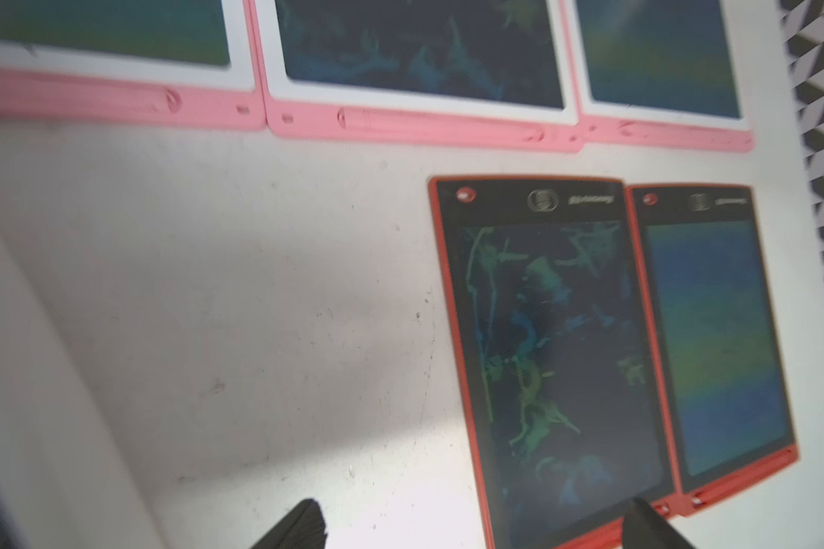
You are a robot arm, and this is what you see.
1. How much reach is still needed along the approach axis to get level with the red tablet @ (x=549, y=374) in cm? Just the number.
11.2
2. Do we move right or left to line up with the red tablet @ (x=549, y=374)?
right
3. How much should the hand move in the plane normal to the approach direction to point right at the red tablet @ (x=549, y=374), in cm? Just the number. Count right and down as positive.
(6.7, 3.7)
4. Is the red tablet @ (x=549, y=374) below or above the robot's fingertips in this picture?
above
